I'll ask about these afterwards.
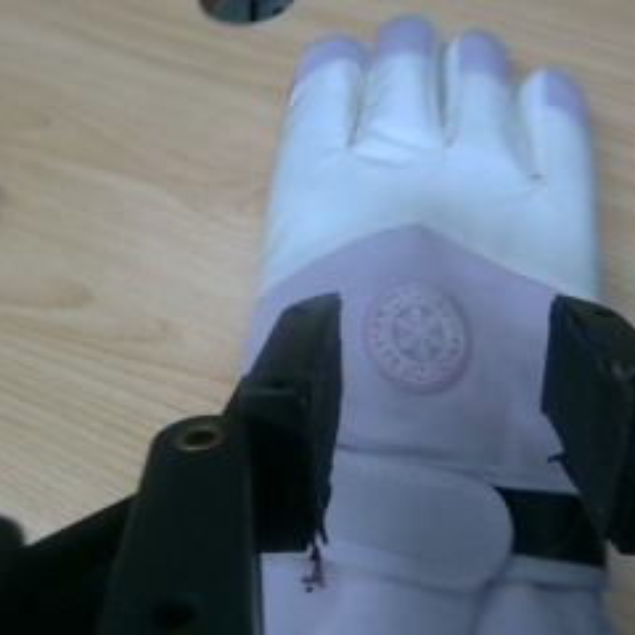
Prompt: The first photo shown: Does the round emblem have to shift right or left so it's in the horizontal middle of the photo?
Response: left

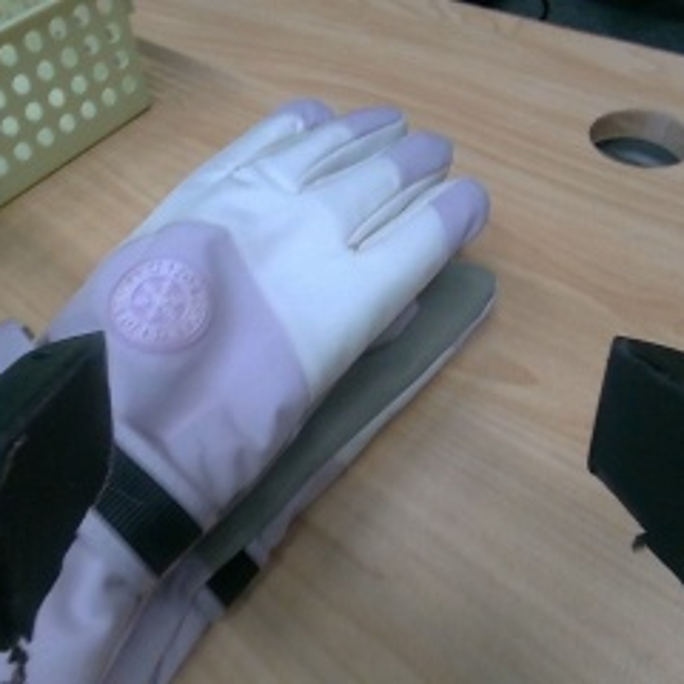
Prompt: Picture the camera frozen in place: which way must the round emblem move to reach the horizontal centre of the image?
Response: right

